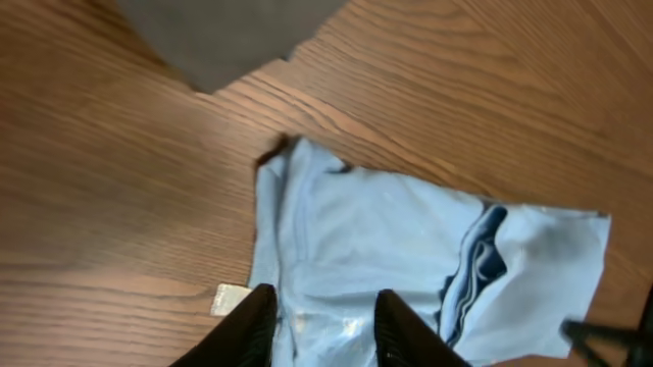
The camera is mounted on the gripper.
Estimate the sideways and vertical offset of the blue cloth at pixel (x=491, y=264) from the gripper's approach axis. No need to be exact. 0.18 m right, 0.16 m down
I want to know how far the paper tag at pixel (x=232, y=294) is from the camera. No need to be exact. about 0.26 m
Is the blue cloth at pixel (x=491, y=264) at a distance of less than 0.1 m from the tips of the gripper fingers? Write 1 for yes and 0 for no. 0
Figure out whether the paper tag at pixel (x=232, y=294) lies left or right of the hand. left
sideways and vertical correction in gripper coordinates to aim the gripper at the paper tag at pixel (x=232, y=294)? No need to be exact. 0.07 m left, 0.12 m down
